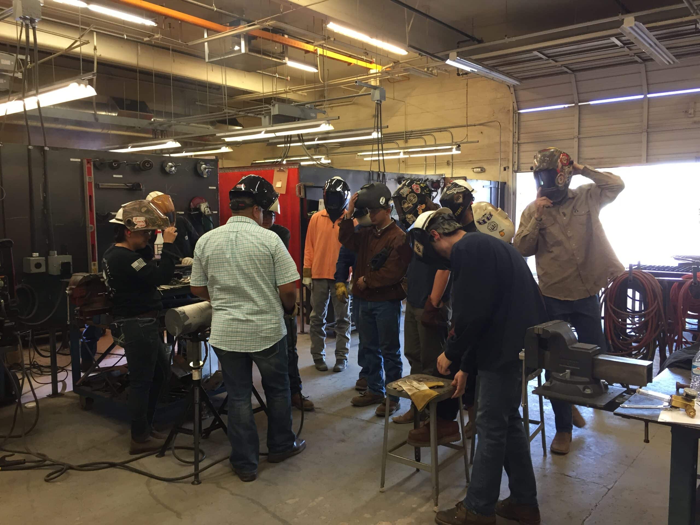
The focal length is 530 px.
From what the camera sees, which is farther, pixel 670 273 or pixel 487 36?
pixel 487 36

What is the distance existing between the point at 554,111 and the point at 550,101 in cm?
22

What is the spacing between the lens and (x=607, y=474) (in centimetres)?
308

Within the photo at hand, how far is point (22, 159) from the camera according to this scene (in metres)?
5.04

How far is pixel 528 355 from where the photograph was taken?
6.71ft

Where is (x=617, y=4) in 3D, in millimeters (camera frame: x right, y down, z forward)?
(3983, -3845, 7832)

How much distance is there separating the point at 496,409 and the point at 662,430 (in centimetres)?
218

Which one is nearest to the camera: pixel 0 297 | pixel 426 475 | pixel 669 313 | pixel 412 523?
pixel 412 523

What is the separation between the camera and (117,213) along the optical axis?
3.34 m

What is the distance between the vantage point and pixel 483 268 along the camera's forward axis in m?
2.28

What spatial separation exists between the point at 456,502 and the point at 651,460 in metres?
1.41

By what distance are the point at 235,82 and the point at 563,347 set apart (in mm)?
10420

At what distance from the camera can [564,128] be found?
32.8ft

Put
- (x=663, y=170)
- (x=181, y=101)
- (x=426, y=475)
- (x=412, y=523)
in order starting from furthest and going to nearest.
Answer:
1. (x=181, y=101)
2. (x=663, y=170)
3. (x=426, y=475)
4. (x=412, y=523)

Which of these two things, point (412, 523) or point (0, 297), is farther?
point (0, 297)

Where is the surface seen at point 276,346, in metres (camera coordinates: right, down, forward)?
(-0.43, 0.49, 3.06)

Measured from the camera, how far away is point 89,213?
214 inches

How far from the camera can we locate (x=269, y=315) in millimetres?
3002

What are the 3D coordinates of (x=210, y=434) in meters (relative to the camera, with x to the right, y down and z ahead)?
(-0.99, 1.22, 3.72)

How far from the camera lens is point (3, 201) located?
499 centimetres

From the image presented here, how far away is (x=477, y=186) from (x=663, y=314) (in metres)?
5.17

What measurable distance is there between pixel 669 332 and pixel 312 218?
369 centimetres

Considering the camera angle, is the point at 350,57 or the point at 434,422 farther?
the point at 350,57
